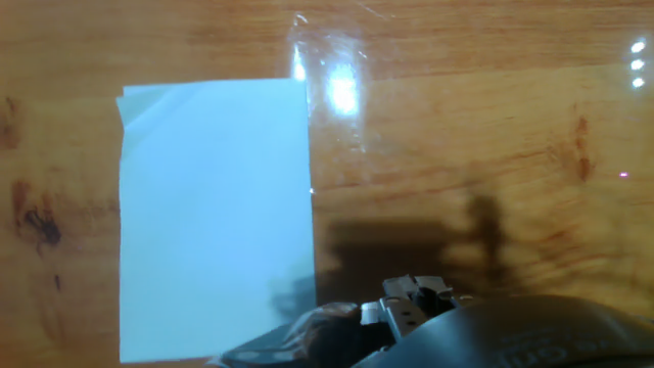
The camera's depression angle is 87 degrees.
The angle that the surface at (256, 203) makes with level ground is 1 degree.
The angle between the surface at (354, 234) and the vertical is 90 degrees.
